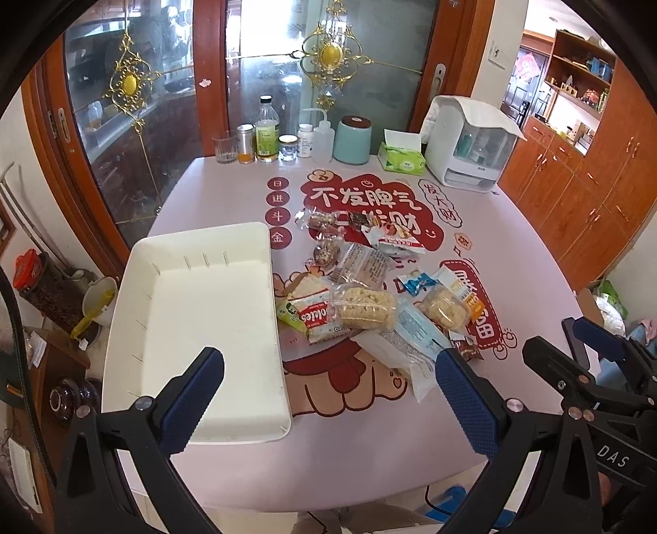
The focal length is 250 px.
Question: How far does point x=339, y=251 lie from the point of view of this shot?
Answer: ~17.7 inches.

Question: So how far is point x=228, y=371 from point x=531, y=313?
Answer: ~25.0 inches.

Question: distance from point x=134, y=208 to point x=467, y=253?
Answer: ~48.1 inches.

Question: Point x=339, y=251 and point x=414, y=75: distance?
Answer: ~26.0 inches.

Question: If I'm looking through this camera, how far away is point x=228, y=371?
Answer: ~12.8 inches.

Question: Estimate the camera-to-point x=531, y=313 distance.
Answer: ~17.5 inches.

